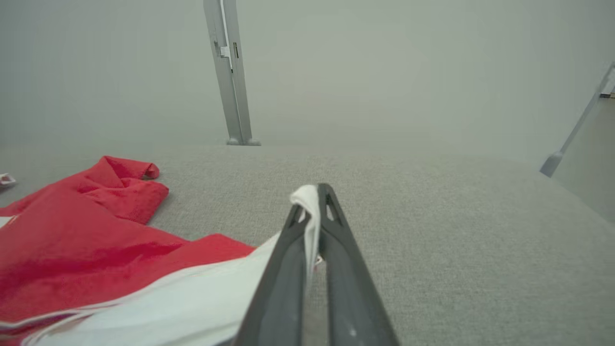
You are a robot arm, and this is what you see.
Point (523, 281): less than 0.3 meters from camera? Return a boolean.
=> True
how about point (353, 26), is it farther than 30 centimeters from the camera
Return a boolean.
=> True
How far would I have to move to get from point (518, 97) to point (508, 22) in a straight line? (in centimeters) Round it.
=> 20 centimeters
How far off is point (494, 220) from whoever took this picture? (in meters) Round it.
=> 0.26 meters
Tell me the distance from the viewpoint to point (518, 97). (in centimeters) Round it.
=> 63 centimeters
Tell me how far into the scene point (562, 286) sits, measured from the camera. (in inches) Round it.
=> 8 inches
